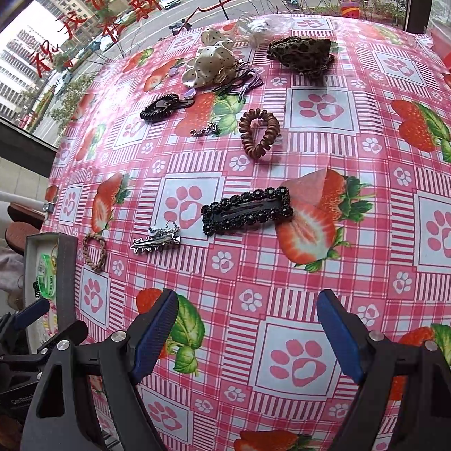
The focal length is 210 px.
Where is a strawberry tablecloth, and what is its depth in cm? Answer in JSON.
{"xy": [373, 173], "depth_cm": 16.0}
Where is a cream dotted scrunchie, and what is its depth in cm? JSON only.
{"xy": [210, 64], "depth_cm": 20.7}
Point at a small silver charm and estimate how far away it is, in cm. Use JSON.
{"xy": [205, 130], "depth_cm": 21.3}
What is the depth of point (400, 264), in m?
0.142
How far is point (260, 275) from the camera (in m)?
0.173
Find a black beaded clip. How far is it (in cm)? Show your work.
Pixel: (248, 210)
Edges: (202, 219), (290, 200)
Apparent span = √((290 − 202)² + (219 − 200)²) = 90 px
Actual span ≈ 8.0 cm
Distance from the camera = focal length × actual span ÷ apparent span = 210 × 8.0 ÷ 90 = 18.7 cm
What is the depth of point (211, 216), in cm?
19.0
